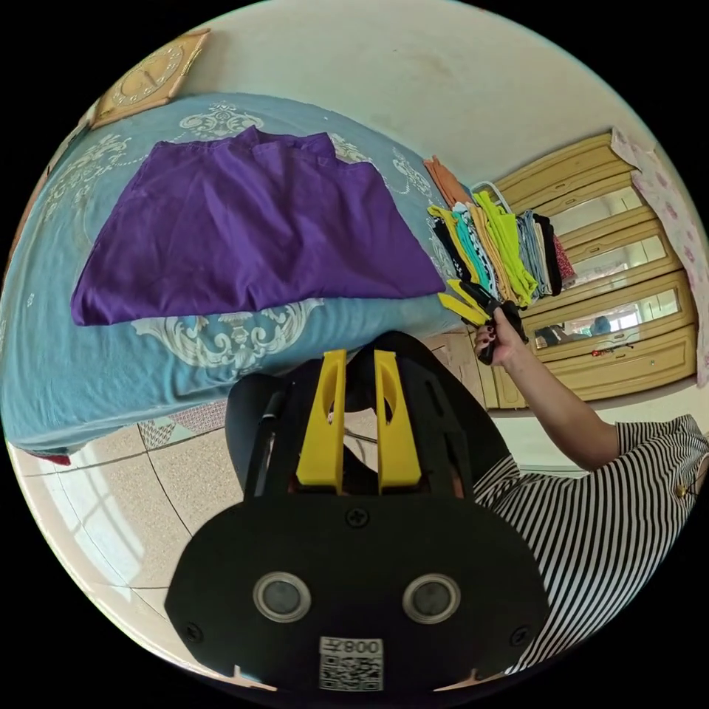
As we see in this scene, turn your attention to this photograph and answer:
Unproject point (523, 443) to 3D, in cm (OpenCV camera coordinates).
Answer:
(169.5, 84.2, 160.8)

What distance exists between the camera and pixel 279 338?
32.2 centimetres

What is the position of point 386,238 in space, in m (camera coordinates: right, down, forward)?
(0.078, -0.330, 0.502)

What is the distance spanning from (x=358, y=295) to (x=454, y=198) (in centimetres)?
119.1

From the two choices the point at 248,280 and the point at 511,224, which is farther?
the point at 511,224

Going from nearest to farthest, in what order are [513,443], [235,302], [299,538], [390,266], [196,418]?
[299,538]
[235,302]
[390,266]
[196,418]
[513,443]

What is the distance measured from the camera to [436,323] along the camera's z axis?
636mm

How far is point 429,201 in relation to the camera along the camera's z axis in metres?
0.813

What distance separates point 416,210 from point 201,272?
82.2 cm

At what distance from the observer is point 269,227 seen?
0.305m

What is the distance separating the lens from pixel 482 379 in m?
2.180

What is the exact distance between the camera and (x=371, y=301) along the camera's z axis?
0.435m

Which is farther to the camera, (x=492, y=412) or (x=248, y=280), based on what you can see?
(x=492, y=412)

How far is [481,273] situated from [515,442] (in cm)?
194.2

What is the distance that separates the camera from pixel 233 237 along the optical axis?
0.273m

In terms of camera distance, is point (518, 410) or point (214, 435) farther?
point (518, 410)

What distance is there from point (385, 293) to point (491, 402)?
236.7cm

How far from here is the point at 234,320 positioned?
0.283m

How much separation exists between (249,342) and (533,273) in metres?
1.237

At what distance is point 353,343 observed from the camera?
435 mm

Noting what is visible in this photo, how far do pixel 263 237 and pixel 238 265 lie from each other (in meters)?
0.066

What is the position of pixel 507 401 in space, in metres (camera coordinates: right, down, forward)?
(1.666, 0.449, 1.924)

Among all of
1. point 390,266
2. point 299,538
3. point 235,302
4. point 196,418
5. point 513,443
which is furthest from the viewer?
point 513,443
